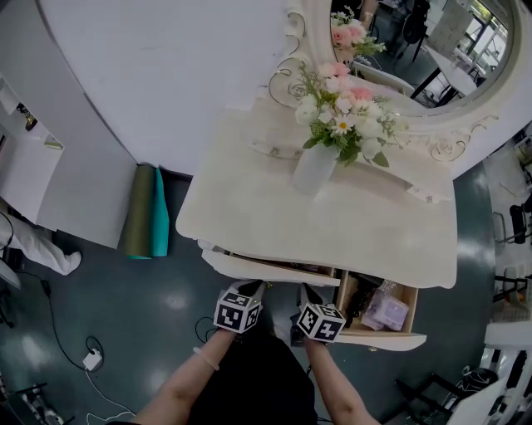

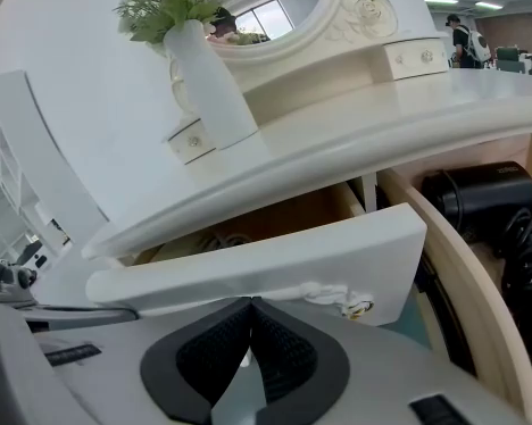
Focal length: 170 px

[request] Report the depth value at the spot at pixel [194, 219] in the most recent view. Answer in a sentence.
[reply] It's roughly 13.4cm from the lens.
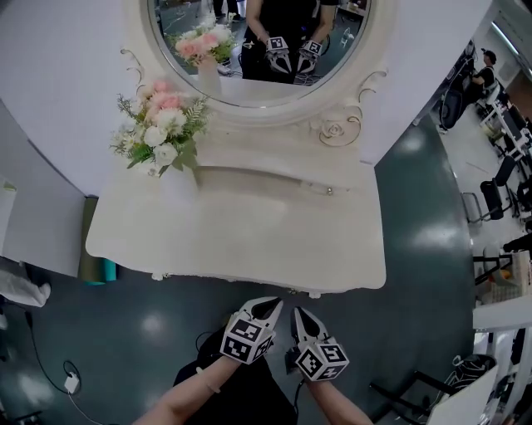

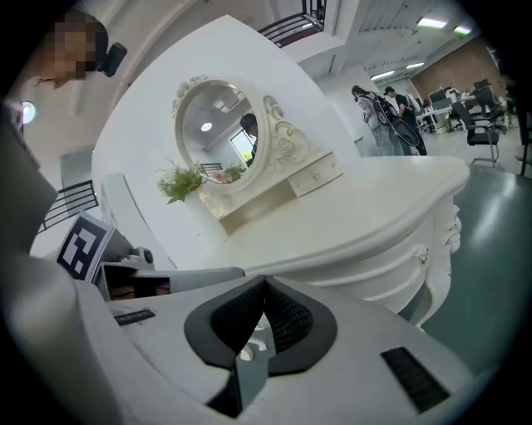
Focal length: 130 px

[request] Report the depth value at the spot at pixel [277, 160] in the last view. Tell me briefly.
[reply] Estimated at 49.1cm.
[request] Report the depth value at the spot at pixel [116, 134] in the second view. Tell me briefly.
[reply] About 49.3cm from the camera.
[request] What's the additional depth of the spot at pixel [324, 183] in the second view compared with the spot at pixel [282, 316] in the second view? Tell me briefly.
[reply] 3.4cm behind.
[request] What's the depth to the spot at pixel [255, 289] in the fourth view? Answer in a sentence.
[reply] Its depth is about 9.3cm.
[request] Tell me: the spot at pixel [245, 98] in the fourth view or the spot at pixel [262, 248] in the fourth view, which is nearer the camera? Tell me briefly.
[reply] the spot at pixel [262, 248] in the fourth view
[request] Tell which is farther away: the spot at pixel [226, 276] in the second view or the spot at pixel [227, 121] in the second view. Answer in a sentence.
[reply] It's the spot at pixel [227, 121] in the second view.
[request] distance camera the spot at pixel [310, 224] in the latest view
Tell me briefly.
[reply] 21.9cm or so.
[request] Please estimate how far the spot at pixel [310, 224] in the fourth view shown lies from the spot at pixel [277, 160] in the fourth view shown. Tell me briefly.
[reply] Close to 35.9cm.
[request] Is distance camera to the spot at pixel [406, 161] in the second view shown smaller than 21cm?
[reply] Yes.
